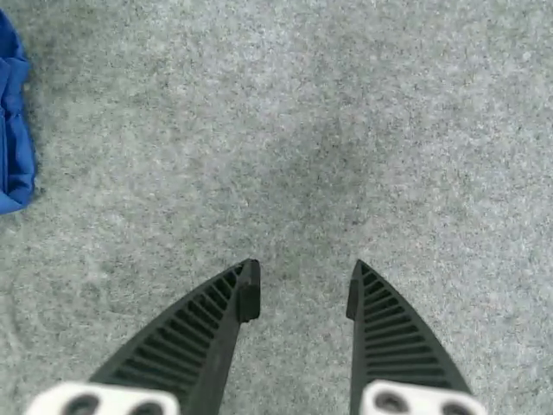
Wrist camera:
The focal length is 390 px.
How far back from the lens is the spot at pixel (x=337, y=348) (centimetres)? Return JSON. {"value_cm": 23.8}
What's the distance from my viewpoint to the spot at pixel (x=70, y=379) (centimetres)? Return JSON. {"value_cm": 21.1}
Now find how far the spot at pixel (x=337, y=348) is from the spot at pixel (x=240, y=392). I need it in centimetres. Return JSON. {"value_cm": 6.2}
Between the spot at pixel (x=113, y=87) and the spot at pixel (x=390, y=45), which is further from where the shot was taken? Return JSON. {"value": "spot at pixel (x=390, y=45)"}
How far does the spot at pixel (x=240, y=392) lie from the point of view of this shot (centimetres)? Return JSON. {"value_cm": 22.5}
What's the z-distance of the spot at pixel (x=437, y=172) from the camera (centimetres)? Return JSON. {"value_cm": 26.2}
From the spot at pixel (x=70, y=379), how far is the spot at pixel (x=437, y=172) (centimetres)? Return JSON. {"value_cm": 25.2}
